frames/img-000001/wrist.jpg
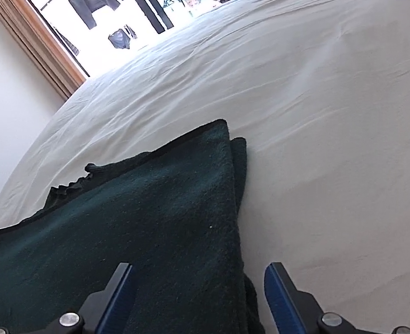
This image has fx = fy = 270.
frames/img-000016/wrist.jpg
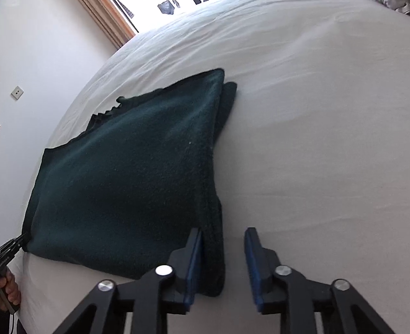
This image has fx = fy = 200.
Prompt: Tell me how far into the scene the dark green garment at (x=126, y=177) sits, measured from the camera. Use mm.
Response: about 186 mm

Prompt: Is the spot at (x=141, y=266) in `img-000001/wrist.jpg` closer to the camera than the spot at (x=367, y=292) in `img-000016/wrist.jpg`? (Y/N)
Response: N

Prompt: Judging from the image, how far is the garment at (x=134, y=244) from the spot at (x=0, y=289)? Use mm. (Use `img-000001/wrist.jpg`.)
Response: about 236 mm

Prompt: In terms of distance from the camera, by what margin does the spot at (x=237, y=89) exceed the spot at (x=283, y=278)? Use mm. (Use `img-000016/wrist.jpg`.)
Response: about 150 mm

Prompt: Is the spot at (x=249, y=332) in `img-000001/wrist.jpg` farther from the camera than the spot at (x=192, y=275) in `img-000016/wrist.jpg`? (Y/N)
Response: Y

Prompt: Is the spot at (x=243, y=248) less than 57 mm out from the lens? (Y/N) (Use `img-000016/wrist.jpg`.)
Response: N

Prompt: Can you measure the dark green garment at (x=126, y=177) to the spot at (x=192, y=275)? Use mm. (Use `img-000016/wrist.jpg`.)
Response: about 136 mm

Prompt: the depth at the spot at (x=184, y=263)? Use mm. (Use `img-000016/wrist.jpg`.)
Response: about 84 mm

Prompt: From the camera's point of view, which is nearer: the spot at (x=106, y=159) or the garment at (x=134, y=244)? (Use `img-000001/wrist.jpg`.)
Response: the garment at (x=134, y=244)

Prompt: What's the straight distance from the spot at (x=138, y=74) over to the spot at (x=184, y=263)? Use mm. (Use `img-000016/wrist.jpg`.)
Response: about 470 mm

